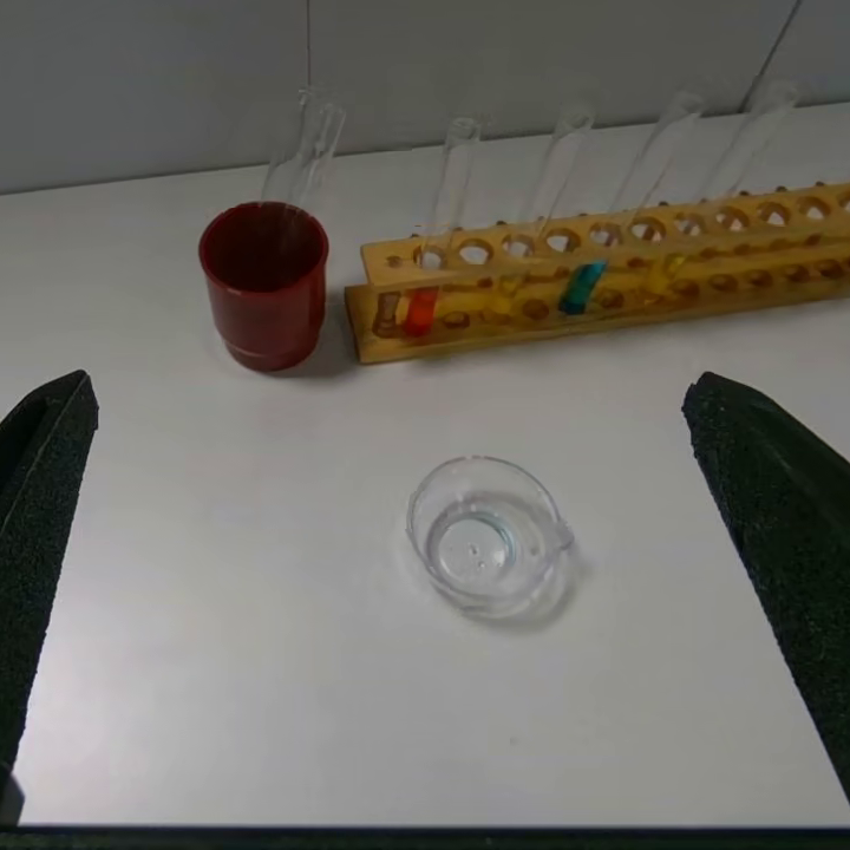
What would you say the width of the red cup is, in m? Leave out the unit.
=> 0.07
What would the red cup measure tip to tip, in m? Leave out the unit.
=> 0.11
